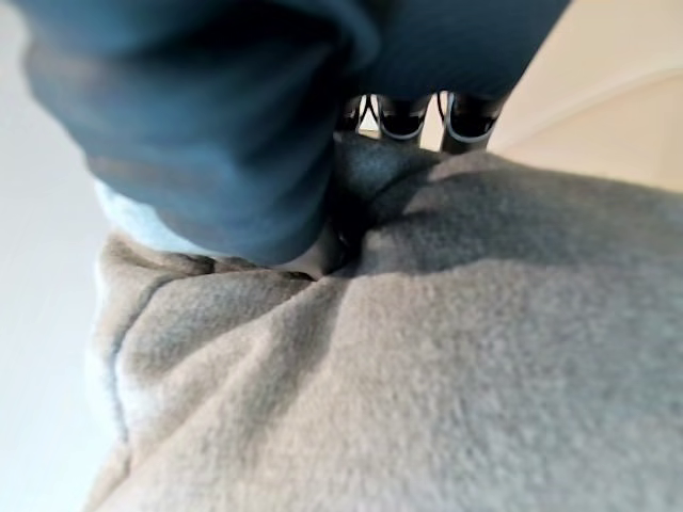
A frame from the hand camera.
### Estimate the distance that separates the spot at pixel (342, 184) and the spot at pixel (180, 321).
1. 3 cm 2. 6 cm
2.

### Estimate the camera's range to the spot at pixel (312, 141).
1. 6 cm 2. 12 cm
1.

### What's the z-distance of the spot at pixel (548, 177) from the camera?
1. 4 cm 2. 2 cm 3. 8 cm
3.

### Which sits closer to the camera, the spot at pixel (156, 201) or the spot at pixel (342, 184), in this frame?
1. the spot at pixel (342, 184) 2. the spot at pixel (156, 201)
2.

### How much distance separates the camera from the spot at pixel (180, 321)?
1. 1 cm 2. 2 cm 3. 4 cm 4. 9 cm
4.

